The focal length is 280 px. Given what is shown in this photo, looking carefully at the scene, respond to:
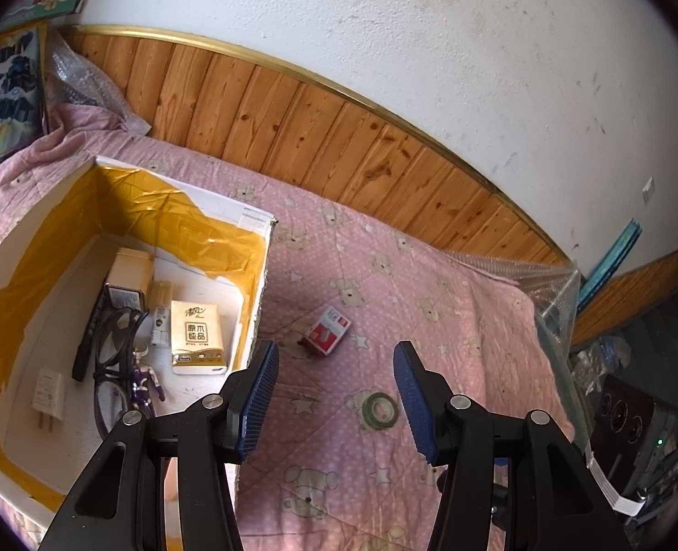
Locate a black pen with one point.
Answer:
(91,332)

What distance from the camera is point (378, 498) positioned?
0.238 m

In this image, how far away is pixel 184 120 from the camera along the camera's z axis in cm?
44.9

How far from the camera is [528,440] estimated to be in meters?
0.057

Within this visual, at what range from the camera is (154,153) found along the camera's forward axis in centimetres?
41.8

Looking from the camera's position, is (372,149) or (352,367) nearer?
(352,367)

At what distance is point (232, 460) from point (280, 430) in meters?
0.216

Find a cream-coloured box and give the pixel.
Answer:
(129, 275)

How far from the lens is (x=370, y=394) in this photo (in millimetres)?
331

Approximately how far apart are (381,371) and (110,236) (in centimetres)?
39.8

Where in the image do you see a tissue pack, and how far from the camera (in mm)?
(196, 337), 245 mm

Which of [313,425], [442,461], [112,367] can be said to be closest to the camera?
[442,461]

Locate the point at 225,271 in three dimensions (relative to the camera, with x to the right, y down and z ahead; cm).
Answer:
(-13.6, -0.4, 32.2)

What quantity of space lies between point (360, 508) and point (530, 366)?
59.7cm

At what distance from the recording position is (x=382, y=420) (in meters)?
0.312

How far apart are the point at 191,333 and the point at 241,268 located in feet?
0.334

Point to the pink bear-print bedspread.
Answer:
(429,300)

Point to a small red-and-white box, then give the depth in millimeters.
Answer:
(328, 332), 347 millimeters

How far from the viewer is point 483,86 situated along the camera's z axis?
426mm

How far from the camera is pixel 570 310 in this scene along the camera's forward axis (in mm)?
791

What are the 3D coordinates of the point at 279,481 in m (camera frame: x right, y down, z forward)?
(-0.055, 0.195, 0.212)

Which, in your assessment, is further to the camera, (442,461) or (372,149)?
(372,149)

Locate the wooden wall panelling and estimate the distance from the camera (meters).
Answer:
(291, 121), 0.482 meters
